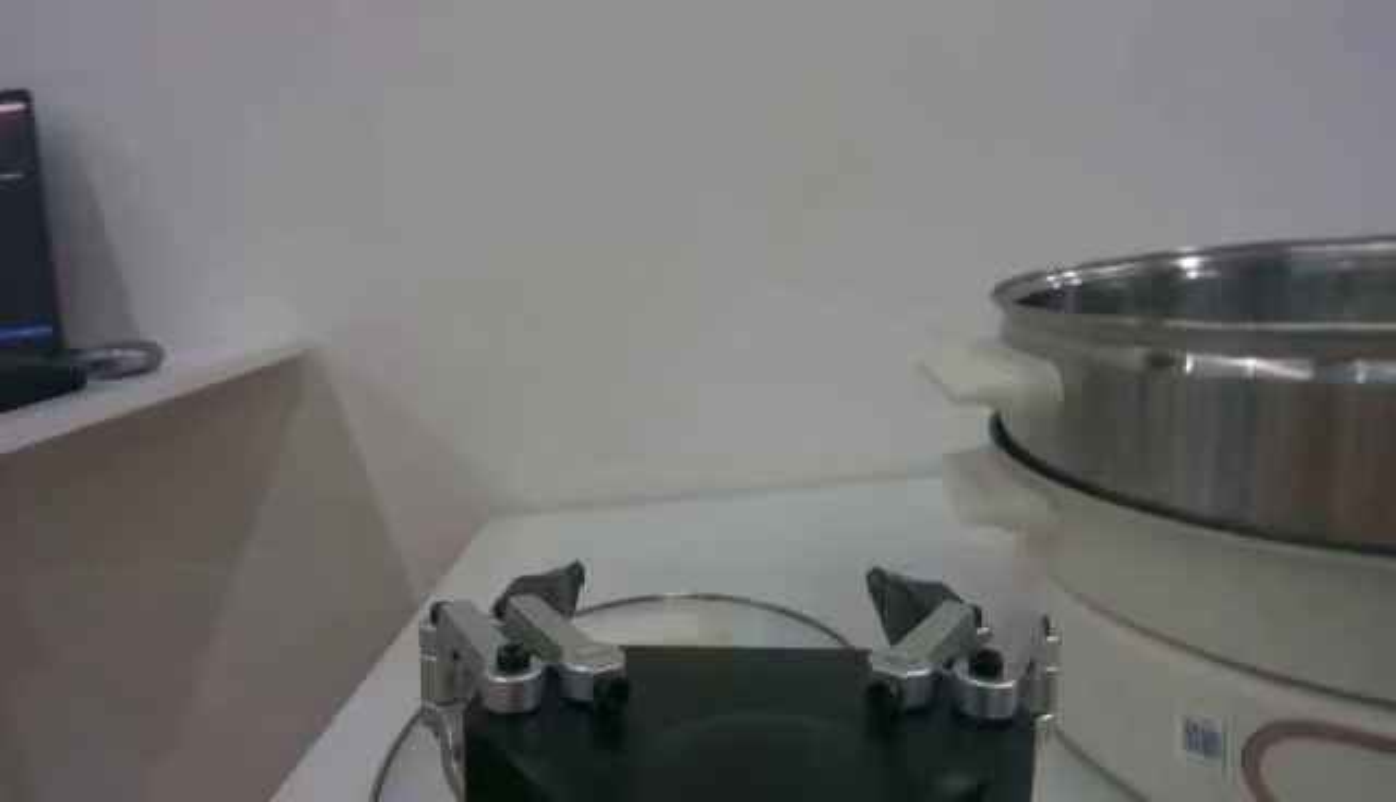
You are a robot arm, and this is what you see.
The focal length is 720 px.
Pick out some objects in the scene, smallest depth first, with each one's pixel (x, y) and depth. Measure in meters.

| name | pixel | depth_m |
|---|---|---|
| stainless steel steamer pot | [1244, 389] | 0.233 |
| white electric cooker | [1205, 665] | 0.266 |
| glass pot lid | [411, 770] | 0.402 |

